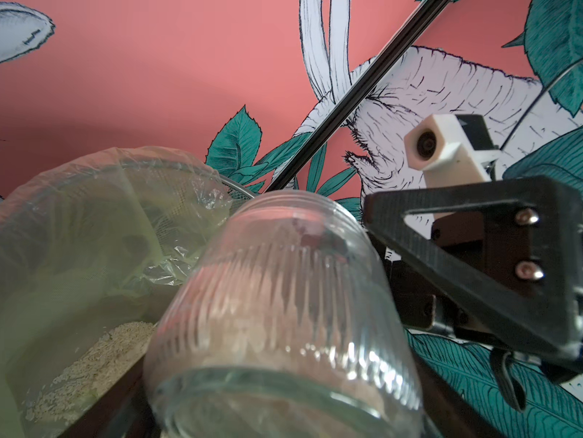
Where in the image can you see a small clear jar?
(276, 295)

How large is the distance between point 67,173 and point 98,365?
28.7 cm

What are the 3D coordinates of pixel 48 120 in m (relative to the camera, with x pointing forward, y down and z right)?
(0.290, -0.117, -0.308)

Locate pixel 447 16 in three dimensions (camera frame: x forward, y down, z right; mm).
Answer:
(563, -430, 351)

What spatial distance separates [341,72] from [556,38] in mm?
395

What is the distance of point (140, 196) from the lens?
0.629 feet

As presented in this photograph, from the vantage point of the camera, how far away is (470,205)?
10.6 centimetres

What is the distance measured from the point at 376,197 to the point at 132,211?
188mm

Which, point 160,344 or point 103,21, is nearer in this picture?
point 160,344

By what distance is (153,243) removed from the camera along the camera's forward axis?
23.9 centimetres

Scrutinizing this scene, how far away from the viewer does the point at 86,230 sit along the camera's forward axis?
0.546 ft

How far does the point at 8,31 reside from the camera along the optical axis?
215 millimetres

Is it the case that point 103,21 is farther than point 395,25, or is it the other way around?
point 395,25

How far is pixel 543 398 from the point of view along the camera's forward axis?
54.2cm

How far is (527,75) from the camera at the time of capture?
1.654 feet

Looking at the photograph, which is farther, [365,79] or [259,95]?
[365,79]

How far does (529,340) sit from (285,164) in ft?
2.346

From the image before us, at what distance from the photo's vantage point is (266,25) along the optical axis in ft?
1.261
